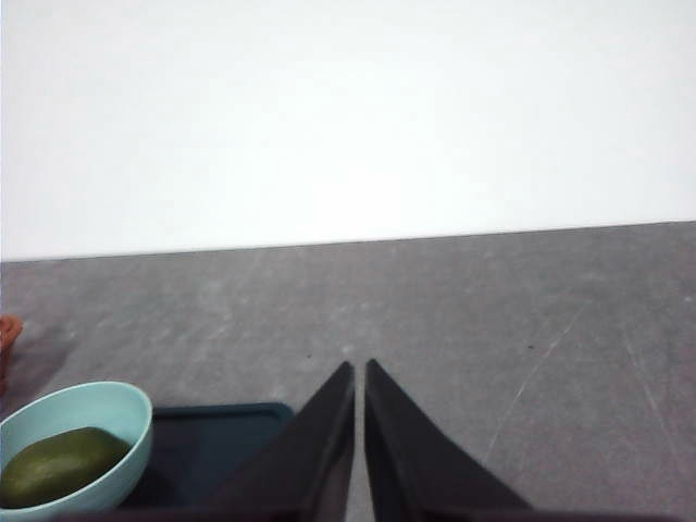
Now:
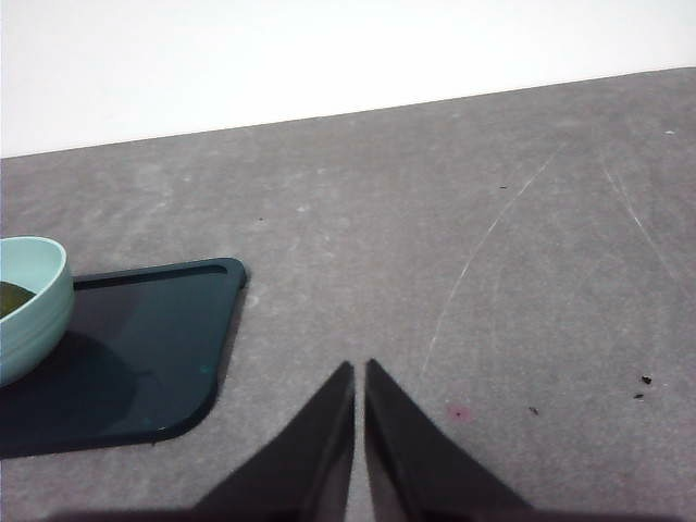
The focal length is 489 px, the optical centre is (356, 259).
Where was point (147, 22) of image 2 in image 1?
[222, 156]
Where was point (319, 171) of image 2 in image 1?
[362, 306]
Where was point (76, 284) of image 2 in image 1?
hidden
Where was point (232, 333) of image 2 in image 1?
hidden
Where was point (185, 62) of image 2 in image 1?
[250, 190]
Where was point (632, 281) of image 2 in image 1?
[644, 473]
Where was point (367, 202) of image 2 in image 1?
[405, 349]
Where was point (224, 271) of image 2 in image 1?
[275, 417]
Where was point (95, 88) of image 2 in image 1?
[169, 205]
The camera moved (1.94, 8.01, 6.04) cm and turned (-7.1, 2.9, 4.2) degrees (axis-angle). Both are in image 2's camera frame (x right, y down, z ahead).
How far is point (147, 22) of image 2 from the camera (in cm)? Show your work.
Same point in image 1: (222, 156)
Lens distortion: small
Without the rotation = (222, 156) rotated by (7.1, -2.9, -4.2) degrees = (180, 100)
Parallax in y = 100 - 22 = 78 px
Pixels from centre = 100 - 259 = -159 px
Depth = (focal length * move down - pixels from centre * move ahead) / parallax = (489 * 8.01 - (-159) * 6.04) / 78 = (3916.89 - (-960.36)) / 78 = 4877.25 / 78 = 62.5 cm
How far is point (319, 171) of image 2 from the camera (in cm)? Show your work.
Same point in image 1: (362, 306)
Lens distortion: small
Without the rotation = (362, 306) rotated by (7.1, -2.9, -4.2) degrees = (338, 246)
Parallax in y = 246 - 171 = 75 px
Pixels from centre = 246 - 259 = -13 px
Depth = (focal length * move down - pixels from centre * move ahead) / parallax = (489 * 8.01 - (-13) * 6.04) / 75 = (3916.89 - (-78.52)) / 75 = 3995.41 / 75 = 53.3 cm
